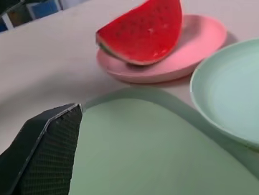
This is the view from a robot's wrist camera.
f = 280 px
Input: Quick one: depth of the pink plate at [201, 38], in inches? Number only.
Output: 16.4
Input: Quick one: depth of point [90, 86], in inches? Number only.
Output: 15.3
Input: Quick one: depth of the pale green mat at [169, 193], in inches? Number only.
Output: 8.7
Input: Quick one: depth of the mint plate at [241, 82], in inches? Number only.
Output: 12.0
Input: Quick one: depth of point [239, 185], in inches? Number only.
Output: 8.2
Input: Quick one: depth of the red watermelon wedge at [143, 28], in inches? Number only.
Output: 15.9
